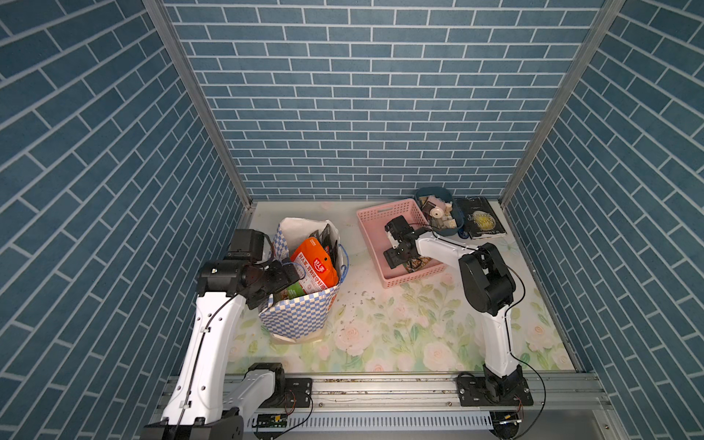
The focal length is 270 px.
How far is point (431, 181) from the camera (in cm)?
119.1
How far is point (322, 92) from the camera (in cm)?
90.1
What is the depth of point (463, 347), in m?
0.837
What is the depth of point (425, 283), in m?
0.975
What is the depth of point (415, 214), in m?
1.130
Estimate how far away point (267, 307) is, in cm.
64.7
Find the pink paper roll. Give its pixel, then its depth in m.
(437, 213), 1.106 m
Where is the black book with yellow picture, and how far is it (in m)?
(479, 220), 1.145 m
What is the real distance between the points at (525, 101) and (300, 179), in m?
0.901
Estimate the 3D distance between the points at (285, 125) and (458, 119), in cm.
62.7
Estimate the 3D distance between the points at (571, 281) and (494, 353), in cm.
45.0
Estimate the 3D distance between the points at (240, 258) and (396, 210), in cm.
73.5
